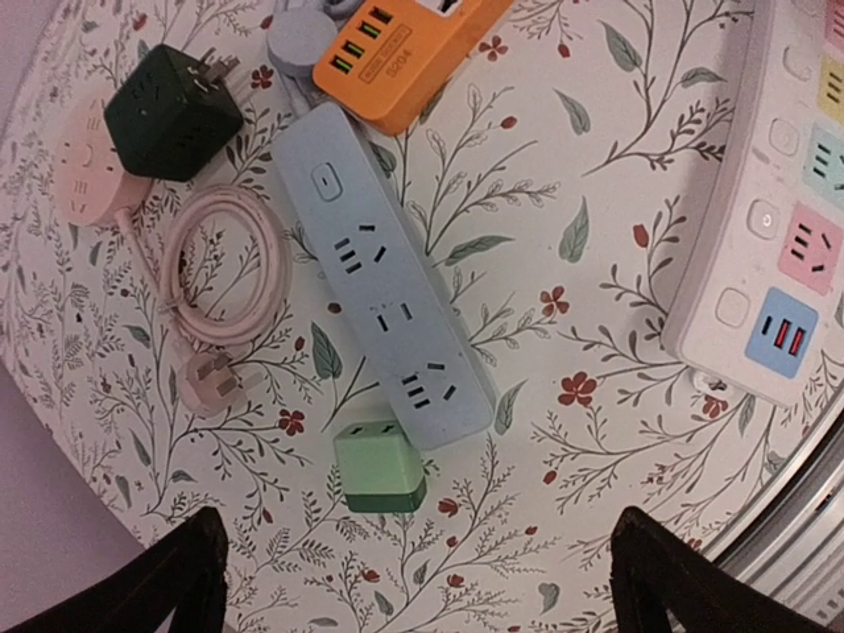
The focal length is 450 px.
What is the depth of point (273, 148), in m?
0.21
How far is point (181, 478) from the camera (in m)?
0.29
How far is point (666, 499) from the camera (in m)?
0.21
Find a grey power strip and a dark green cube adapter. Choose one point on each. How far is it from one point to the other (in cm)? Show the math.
Grey power strip: pixel (441, 394), depth ≈ 20.2 cm
Dark green cube adapter: pixel (174, 115), depth ≈ 19.2 cm
Offset in the image plane ≈ 19.2 cm
Depth offset = 20.2 - 19.2 = 1.0 cm
Total distance = sqrt(offset in the image plane^2 + depth offset^2) = sqrt(19.2^2 + 1.0^2) = 19.2 cm
